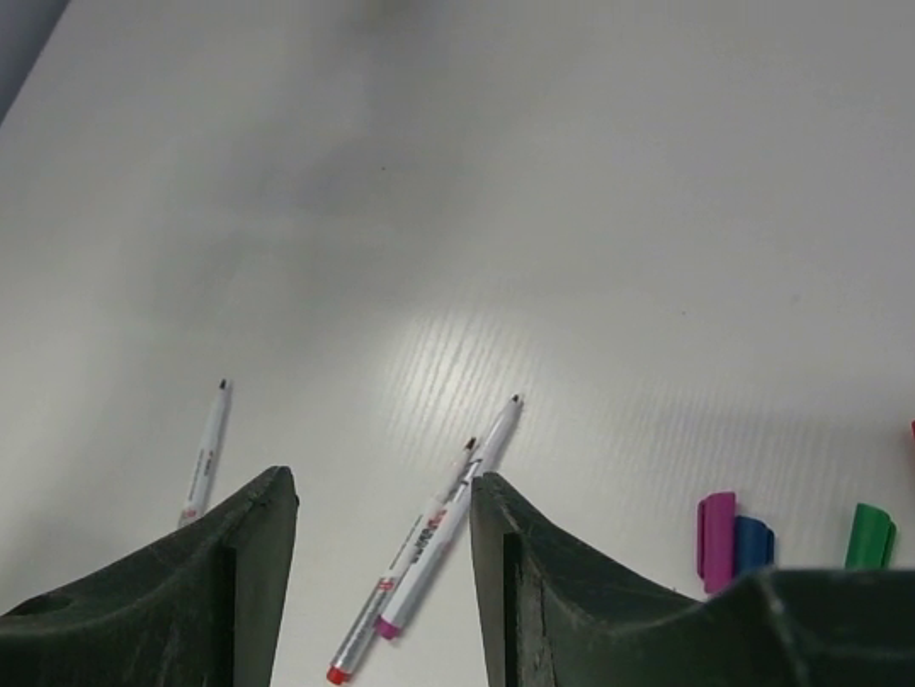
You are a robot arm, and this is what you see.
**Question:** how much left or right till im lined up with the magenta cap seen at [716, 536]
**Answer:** Right 5.1 inches.

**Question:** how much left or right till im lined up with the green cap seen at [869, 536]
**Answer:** Right 7.0 inches.

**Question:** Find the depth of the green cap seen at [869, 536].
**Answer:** Roughly 9.9 inches.

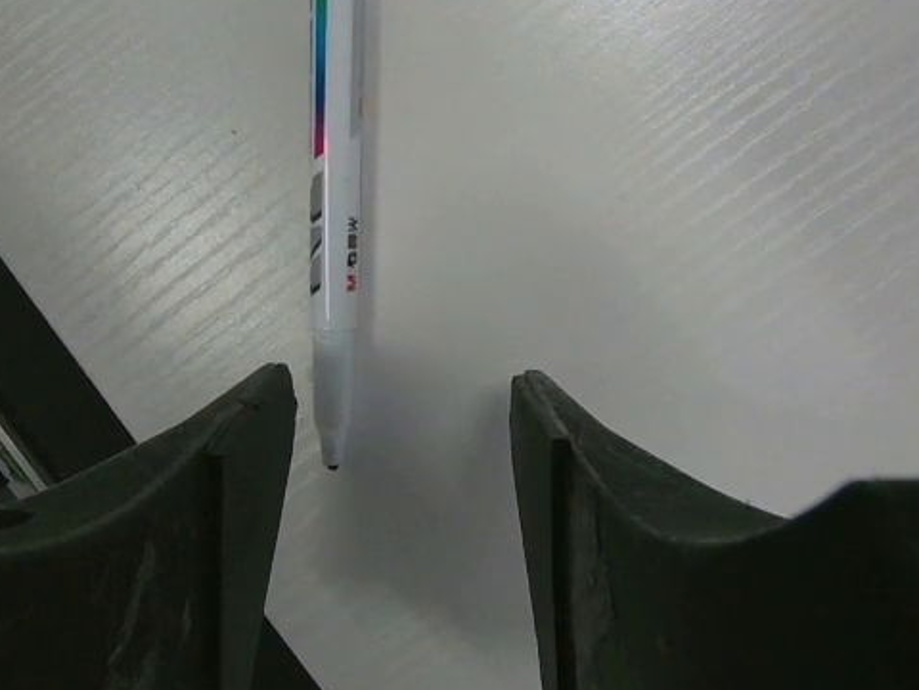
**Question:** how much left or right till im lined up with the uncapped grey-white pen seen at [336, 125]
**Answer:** Left 0.6 inches.

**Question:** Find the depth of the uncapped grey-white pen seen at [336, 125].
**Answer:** Roughly 6.1 inches.

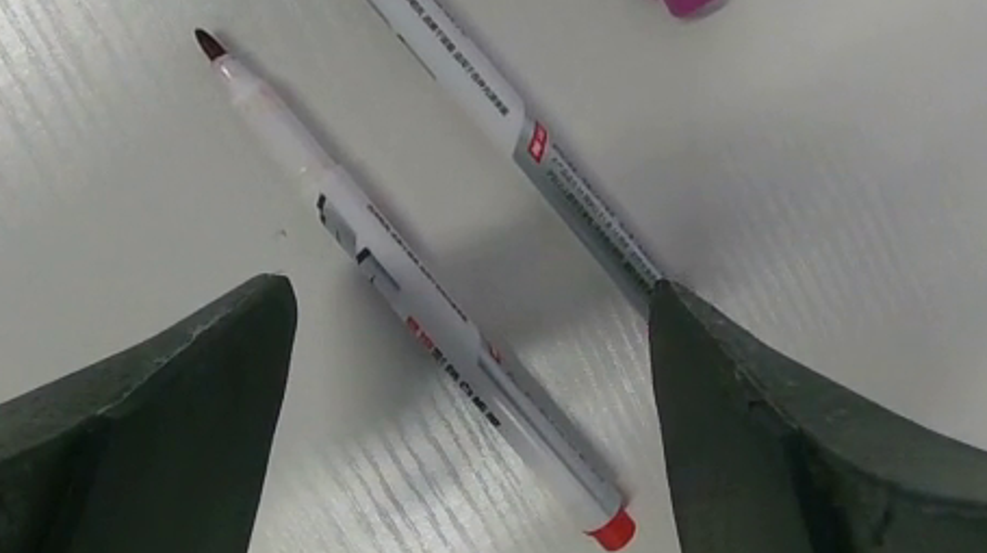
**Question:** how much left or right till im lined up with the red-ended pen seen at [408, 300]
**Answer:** Left 0.8 inches.

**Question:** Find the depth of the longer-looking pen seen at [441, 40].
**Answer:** Roughly 6.3 inches.

